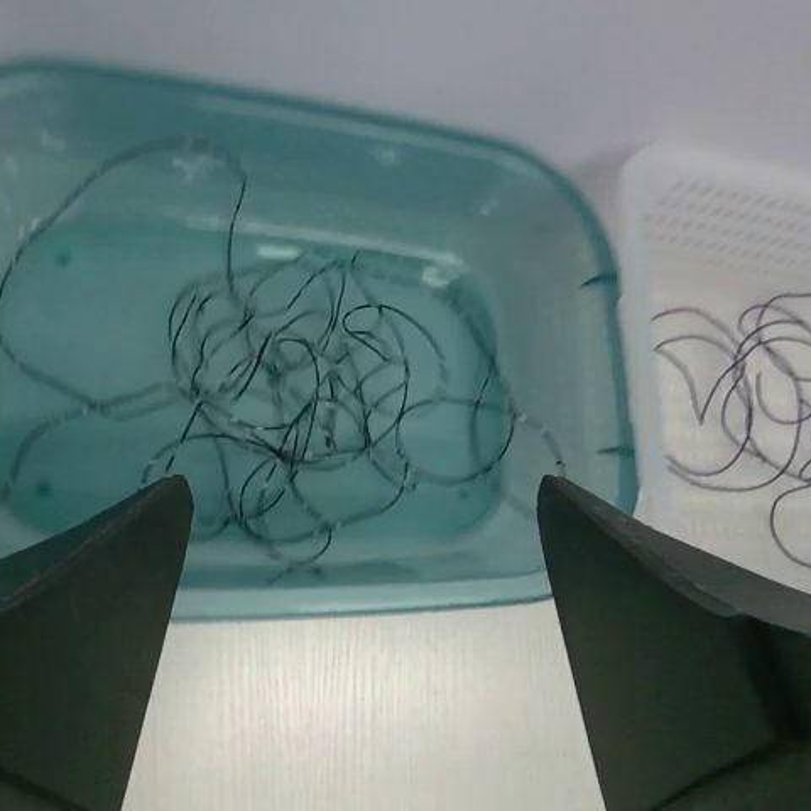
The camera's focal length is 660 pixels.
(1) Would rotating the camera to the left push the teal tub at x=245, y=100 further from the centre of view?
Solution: No.
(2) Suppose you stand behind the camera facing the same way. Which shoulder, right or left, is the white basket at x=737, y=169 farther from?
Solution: Left.
